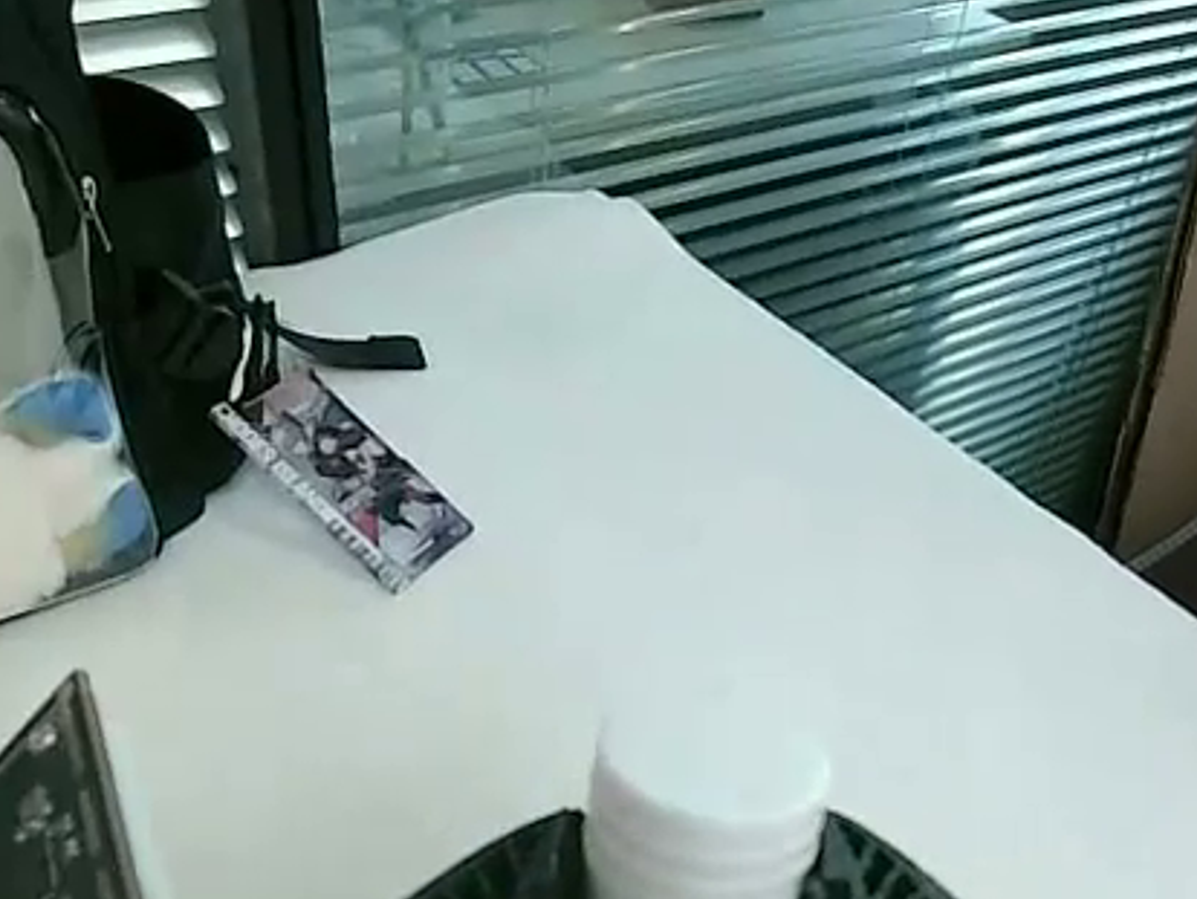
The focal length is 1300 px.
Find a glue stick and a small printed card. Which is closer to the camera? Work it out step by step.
Glue stick: at (712, 862), depth ≈ 12.2 cm
Small printed card: at (302, 435), depth ≈ 51.1 cm
Comparison: 12.2 < 51.1
Closer to the camera: glue stick
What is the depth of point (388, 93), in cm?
68.7
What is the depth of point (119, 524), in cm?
46.7
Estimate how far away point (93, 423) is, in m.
0.442
